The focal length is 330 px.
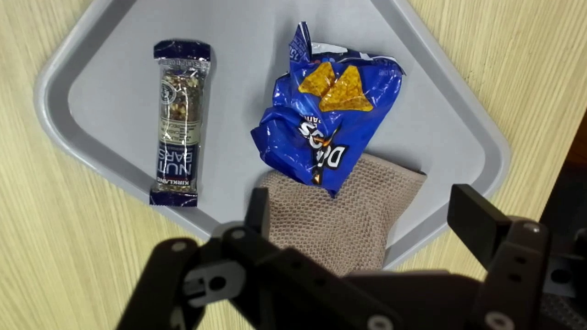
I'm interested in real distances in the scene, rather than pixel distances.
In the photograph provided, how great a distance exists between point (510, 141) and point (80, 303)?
0.540 m

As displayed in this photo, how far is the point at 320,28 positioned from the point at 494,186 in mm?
266

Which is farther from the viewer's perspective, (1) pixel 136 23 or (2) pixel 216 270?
(1) pixel 136 23

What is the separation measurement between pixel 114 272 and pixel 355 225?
0.285 metres

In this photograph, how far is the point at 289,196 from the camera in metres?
0.343

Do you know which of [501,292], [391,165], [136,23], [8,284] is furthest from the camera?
[8,284]

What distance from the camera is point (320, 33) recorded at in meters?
0.296

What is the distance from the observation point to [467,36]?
0.317 m

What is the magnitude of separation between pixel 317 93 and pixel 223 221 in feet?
0.629

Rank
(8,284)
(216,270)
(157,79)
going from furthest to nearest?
(8,284)
(157,79)
(216,270)

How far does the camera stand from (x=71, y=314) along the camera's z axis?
41.4 cm

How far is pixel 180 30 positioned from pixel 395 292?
272 mm

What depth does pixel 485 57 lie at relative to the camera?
328 millimetres

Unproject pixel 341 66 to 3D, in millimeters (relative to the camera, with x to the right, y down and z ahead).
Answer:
(36, -76, 269)

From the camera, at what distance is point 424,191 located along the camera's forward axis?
390 mm

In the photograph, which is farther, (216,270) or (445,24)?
(445,24)

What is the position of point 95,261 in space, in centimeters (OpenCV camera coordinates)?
(-23.0, 11.5, 38.3)

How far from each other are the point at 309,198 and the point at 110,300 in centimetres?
28.4

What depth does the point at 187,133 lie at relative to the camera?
306 millimetres

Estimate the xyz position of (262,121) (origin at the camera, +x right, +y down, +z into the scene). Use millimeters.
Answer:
(-29, -34, 286)

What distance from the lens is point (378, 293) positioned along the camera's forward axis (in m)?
0.087

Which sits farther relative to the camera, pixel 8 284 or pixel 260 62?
pixel 8 284

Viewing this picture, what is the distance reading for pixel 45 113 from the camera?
0.937 ft
